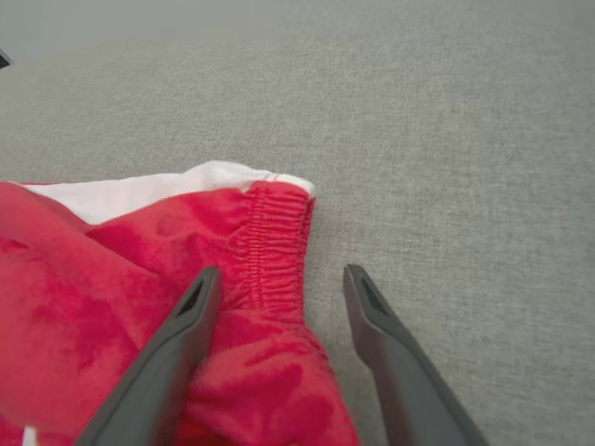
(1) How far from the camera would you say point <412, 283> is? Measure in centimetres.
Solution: 11.5 centimetres
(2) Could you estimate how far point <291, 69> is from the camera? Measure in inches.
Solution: 8.0 inches
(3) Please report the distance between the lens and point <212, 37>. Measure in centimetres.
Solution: 26.5 centimetres
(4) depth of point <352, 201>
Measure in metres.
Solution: 0.138 metres
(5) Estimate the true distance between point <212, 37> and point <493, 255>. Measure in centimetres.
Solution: 26.9 centimetres
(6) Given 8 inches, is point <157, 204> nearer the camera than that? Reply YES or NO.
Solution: YES
